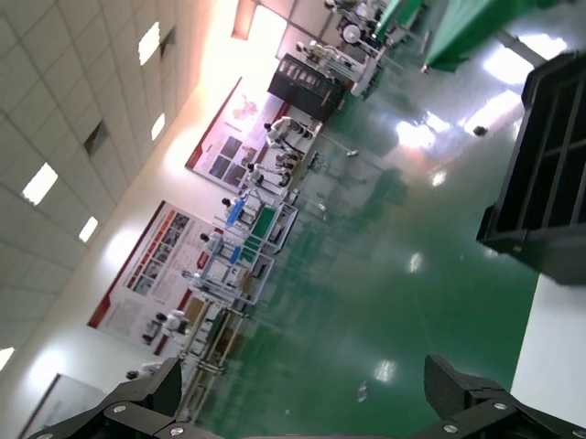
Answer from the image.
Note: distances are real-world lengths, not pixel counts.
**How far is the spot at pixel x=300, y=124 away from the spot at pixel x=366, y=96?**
212 cm

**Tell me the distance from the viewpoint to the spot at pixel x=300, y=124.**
507 cm

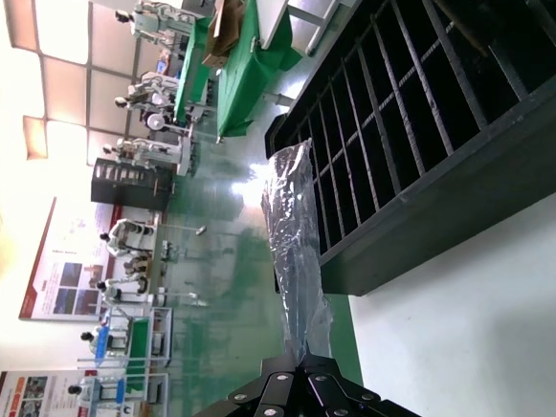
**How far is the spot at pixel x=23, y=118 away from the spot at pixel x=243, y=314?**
696 cm

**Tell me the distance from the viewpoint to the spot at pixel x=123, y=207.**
881 cm

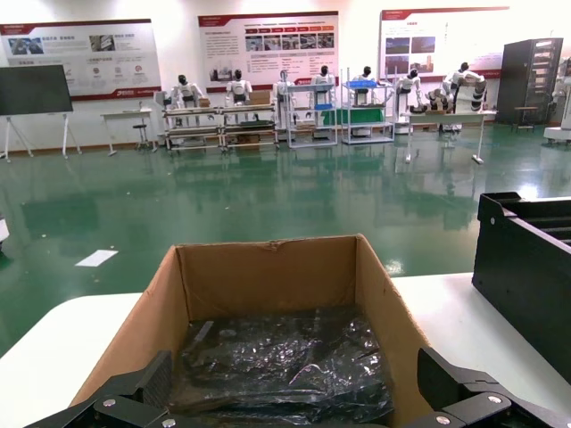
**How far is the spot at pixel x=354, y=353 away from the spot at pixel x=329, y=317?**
7 cm

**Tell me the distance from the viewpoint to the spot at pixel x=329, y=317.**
46 cm

